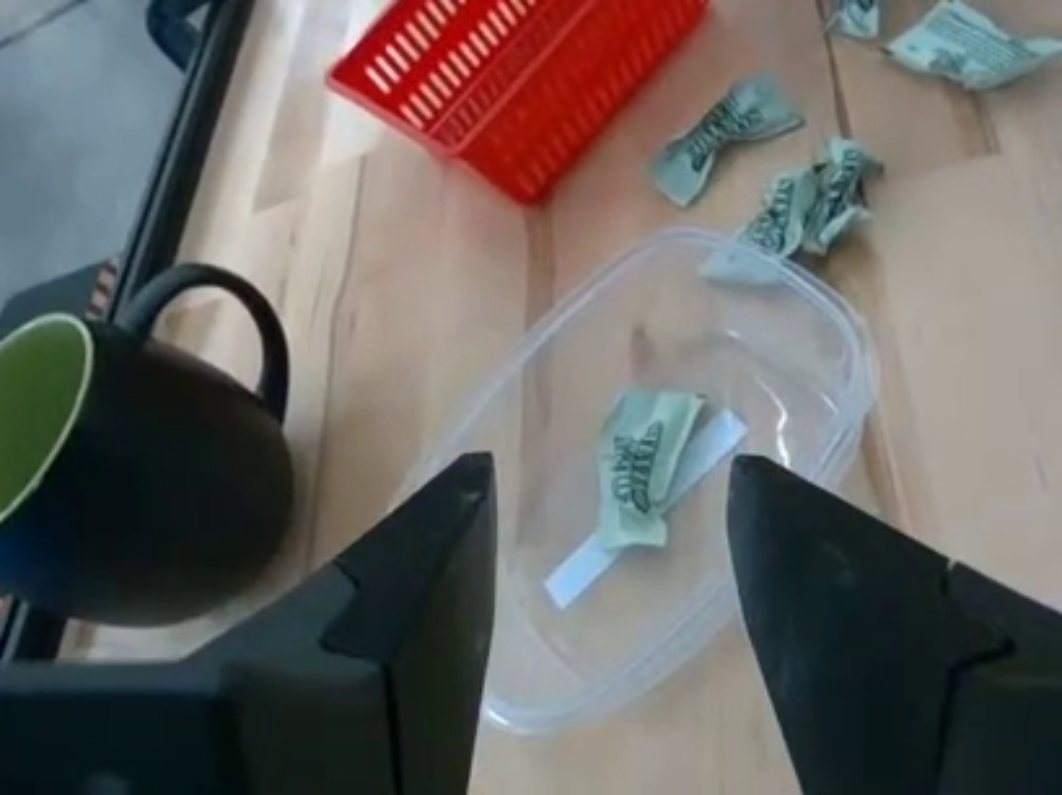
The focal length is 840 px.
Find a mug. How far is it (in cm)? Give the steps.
Pixel: (107, 475)
Endpoints: (102, 322), (102, 620)
Span in pixels = 620 - 322 = 298 px
Physical span: about 10.0 cm
Distance = focal length * physical span / span in pixels = 840 * 10.0 / 298 = 28.2 cm
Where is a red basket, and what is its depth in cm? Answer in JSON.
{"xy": [459, 55], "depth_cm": 40.5}
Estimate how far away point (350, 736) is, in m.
0.05
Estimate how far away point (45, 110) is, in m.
2.81
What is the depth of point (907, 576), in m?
0.07
